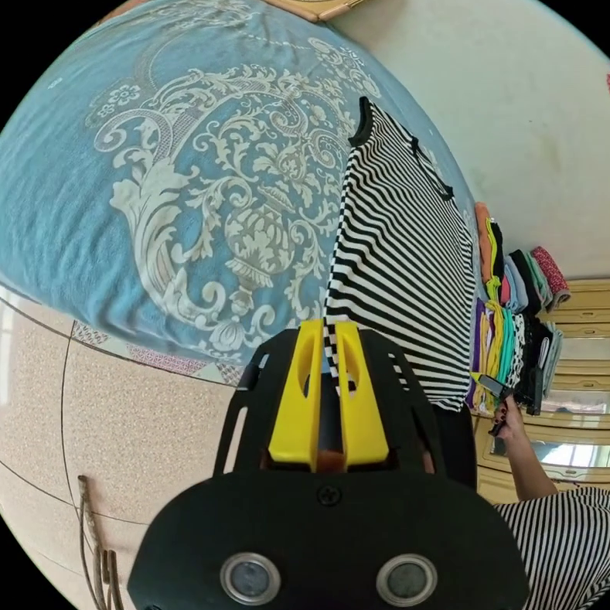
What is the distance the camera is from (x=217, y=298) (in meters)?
0.205

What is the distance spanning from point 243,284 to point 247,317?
0.109 feet

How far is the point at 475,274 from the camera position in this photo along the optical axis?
0.799 m

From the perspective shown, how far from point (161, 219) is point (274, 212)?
129 mm

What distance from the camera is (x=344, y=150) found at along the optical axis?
351 mm

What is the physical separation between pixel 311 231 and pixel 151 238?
0.192m

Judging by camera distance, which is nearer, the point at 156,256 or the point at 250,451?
the point at 250,451

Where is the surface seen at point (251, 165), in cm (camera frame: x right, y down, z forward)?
(-7.0, -17.5, 24.4)

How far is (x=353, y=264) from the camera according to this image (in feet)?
1.062

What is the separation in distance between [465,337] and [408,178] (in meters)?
0.561

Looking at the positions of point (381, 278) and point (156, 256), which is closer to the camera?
point (156, 256)

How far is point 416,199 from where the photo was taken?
0.492 metres

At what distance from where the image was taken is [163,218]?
7.13 inches

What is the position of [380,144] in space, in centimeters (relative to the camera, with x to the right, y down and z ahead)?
(16.4, -38.4, 42.3)

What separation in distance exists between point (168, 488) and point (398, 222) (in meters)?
1.234

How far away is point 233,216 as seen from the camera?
0.737 ft

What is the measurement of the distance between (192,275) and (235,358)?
111 millimetres

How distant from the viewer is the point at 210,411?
779 millimetres

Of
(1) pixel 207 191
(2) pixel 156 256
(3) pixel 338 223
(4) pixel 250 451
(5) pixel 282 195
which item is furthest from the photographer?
(3) pixel 338 223

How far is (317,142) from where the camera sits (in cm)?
31.4

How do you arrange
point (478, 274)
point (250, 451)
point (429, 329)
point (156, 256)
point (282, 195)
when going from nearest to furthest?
point (250, 451), point (156, 256), point (282, 195), point (429, 329), point (478, 274)

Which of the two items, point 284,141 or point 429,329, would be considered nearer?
point 284,141

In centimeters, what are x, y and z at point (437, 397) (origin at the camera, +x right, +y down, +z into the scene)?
(37.7, 25.9, 51.1)
